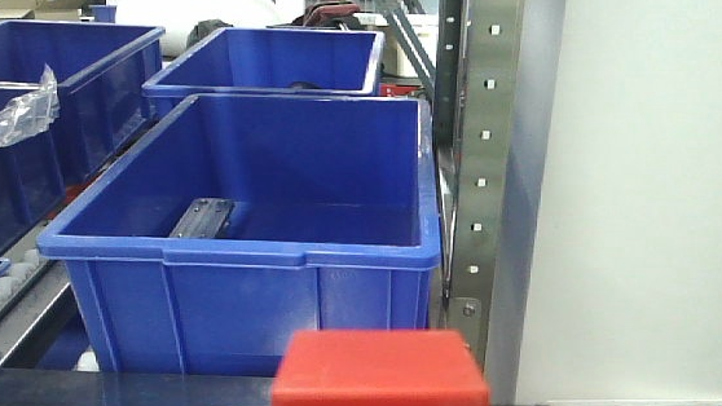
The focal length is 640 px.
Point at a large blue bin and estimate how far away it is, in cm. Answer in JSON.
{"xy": [340, 150], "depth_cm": 93.7}
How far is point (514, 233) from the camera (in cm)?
83.0
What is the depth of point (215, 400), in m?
0.567
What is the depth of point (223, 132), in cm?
93.7
